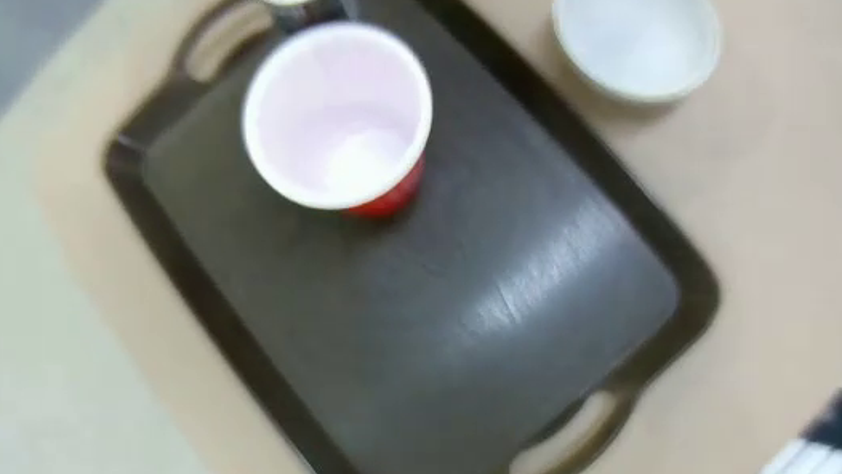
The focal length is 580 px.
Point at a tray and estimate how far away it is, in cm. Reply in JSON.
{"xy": [420, 345], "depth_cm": 37.6}
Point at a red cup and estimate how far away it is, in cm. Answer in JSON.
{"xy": [338, 104], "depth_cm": 33.4}
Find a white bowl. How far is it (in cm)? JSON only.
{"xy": [636, 24], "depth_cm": 35.4}
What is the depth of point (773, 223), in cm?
37.0
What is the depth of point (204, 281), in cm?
38.6
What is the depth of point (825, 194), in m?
0.368
